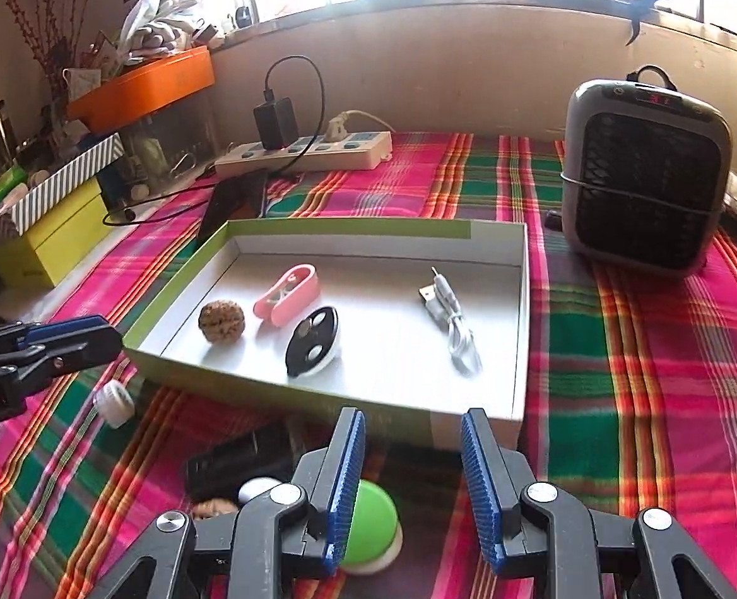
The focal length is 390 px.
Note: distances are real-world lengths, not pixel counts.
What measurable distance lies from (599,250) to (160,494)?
0.317m

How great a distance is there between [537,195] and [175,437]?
0.363 meters

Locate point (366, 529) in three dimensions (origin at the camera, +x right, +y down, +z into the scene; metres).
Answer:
(-0.002, 0.081, 0.121)

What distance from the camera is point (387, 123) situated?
0.559 metres

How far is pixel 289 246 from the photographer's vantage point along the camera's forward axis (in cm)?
31.2

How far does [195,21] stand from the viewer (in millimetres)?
463

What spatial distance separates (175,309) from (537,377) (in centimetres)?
25.0

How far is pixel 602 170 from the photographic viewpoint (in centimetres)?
20.6

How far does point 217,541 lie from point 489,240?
0.774 feet

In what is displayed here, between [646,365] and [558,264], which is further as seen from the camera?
[558,264]

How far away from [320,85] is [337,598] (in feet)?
2.089

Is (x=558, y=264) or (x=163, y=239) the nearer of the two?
(x=558, y=264)

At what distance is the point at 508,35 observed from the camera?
41.7cm

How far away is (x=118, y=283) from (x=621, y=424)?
0.451 meters

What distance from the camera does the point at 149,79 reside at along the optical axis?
44.3cm

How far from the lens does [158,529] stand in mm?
63

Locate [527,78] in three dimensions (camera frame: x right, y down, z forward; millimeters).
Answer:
(212, -314, 447)

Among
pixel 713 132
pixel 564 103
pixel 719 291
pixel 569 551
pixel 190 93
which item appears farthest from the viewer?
pixel 190 93

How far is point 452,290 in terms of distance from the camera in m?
0.251

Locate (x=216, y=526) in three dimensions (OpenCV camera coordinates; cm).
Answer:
(-3.6, 5.1, 7.3)

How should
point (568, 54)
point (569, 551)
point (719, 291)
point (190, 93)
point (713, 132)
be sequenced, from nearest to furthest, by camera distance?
point (569, 551)
point (713, 132)
point (719, 291)
point (568, 54)
point (190, 93)

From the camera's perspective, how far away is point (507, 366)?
0.648 feet

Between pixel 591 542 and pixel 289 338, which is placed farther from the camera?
pixel 289 338
